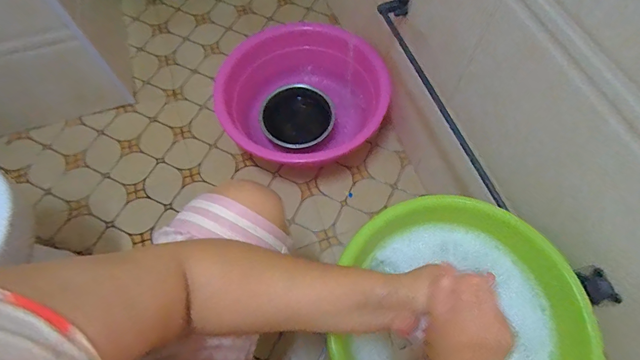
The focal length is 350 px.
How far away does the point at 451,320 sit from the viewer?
0.319m

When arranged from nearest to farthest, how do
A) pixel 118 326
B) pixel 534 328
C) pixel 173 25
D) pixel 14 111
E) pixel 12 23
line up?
pixel 118 326
pixel 534 328
pixel 12 23
pixel 14 111
pixel 173 25

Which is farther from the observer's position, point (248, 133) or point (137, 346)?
point (248, 133)

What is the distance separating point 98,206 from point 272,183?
45.8 cm

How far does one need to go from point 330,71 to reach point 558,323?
0.844 metres

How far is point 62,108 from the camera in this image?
3.548 ft

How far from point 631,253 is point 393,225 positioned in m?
0.297

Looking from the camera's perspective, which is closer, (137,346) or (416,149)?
(137,346)

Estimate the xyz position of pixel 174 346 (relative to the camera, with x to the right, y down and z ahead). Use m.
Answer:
(-0.168, 0.194, 0.410)

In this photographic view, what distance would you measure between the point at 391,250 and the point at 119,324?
0.370 metres

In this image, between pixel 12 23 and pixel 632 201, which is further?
pixel 12 23

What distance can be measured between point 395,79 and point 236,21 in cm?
62.5

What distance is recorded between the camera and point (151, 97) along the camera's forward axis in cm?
108.3

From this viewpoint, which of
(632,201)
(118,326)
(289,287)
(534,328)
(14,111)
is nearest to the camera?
(118,326)

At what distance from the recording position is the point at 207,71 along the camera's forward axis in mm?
1152

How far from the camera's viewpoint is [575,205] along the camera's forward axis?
0.481 meters

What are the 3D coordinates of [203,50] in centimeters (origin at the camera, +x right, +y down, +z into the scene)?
(-38.0, -42.4, 115.0)

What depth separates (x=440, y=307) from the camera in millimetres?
334

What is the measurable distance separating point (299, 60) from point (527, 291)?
0.814m

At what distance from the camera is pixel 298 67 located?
3.358 ft

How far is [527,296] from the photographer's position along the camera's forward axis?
489mm

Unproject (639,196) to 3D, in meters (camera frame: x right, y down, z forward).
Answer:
(0.371, 0.019, 0.391)

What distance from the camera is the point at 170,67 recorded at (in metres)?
1.126
